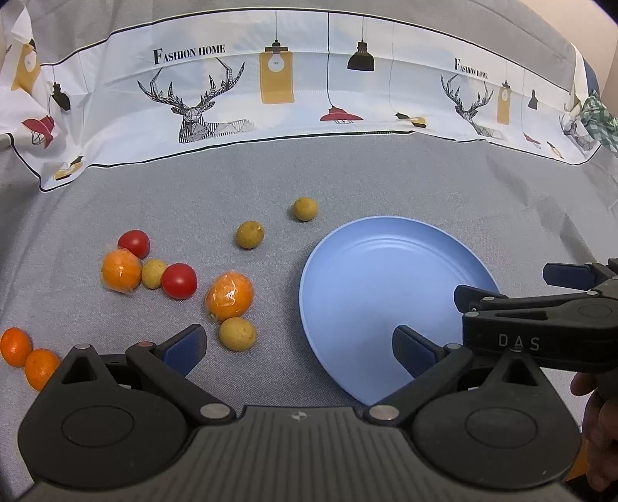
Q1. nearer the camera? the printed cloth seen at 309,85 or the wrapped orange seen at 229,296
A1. the wrapped orange

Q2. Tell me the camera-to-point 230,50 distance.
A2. roughly 40.0 centimetres

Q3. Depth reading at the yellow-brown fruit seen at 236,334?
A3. roughly 20.4 centimetres

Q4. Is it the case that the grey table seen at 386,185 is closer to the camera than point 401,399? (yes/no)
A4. no

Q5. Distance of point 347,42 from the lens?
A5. roughly 43.3 centimetres

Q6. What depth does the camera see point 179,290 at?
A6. roughly 22.7 centimetres

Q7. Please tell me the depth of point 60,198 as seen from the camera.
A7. roughly 29.8 centimetres

